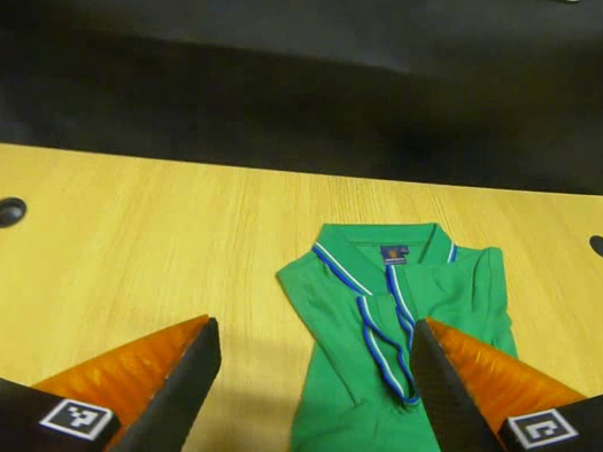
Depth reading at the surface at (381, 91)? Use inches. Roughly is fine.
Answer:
18 inches
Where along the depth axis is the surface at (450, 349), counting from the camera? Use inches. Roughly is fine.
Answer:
5 inches
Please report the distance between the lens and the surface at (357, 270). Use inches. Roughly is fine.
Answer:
15 inches
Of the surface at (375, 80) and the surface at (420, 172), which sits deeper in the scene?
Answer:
the surface at (420, 172)
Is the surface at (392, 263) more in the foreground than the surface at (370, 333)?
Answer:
no
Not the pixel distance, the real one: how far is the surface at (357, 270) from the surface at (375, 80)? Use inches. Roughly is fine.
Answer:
11 inches
